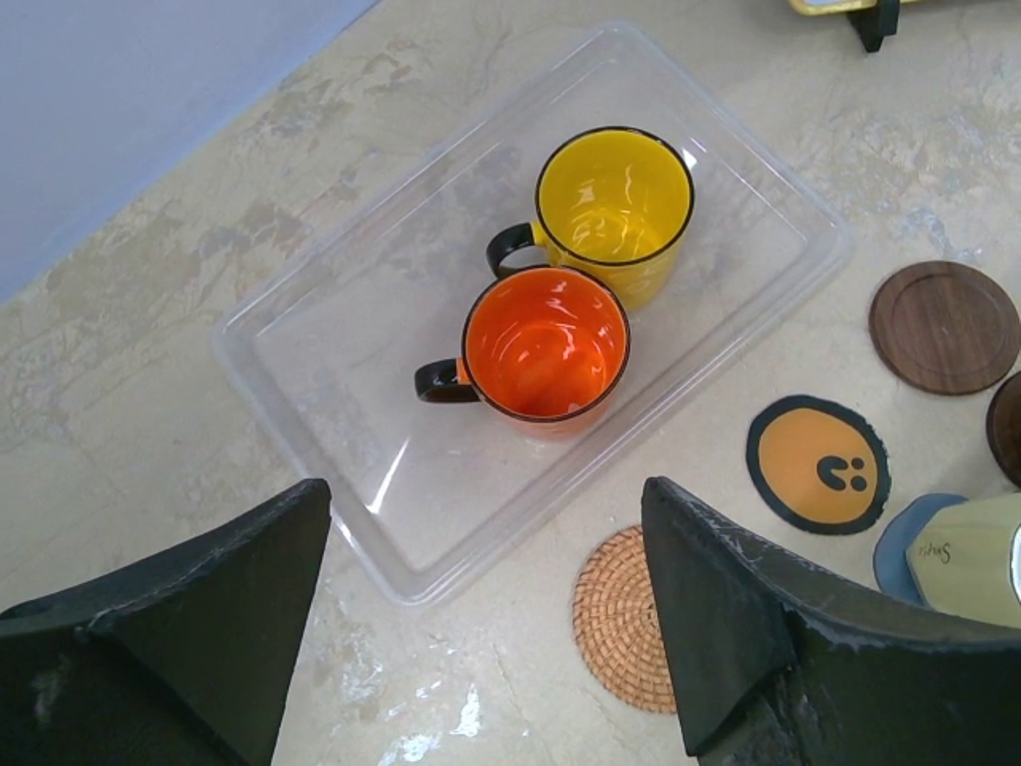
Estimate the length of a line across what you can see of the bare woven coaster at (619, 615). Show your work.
Actual span: about 9.4 cm
Edges: (600, 544), (631, 706)
Apparent span = sqrt((631 - 600)^2 + (706 - 544)^2) = 165 px
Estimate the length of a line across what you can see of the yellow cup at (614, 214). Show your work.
Actual span: about 8.8 cm
Edges: (535, 194), (682, 231)
Apparent span = sqrt((682 - 535)^2 + (231 - 194)^2) = 152 px
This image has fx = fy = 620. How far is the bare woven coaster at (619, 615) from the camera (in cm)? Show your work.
Depth = focal length * actual span / apparent span = 620 * 9.4 / 165 = 35.3 cm
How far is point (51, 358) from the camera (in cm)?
45.4
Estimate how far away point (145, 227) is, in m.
0.472
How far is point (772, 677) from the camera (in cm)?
7.5
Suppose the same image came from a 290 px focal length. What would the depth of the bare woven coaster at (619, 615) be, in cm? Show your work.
Depth = focal length * actual span / apparent span = 290 * 9.4 / 165 = 16.5 cm
